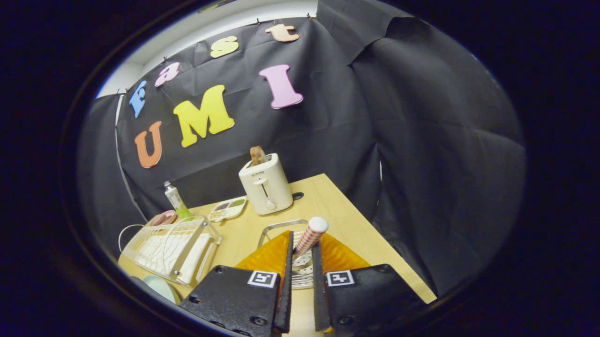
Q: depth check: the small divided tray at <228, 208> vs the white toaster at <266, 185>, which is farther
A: the small divided tray
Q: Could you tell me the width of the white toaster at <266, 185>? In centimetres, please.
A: approximately 12.1 centimetres
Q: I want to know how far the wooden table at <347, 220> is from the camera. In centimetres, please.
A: approximately 31.5 centimetres
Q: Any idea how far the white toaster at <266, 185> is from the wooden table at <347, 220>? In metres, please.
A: approximately 0.226 metres
